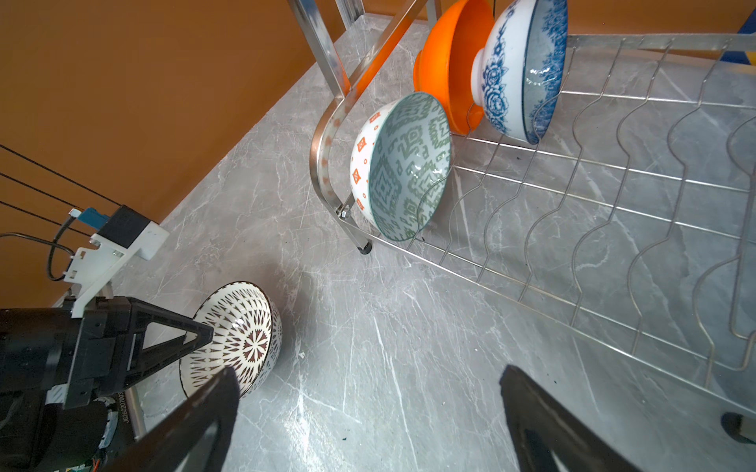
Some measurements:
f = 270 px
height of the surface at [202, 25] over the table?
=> ~5.7 inches
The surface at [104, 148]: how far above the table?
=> ~4.5 inches
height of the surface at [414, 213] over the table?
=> ~1.8 inches
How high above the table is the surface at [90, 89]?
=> ~6.9 inches
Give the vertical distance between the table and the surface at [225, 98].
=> ~1.6 inches
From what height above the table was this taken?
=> ~11.1 inches
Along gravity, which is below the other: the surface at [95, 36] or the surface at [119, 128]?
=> the surface at [119, 128]
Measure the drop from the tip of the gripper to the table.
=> ~7.1 inches
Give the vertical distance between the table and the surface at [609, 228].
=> ~0.0 inches
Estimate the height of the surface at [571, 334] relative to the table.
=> ~0.0 inches
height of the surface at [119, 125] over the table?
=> ~4.8 inches
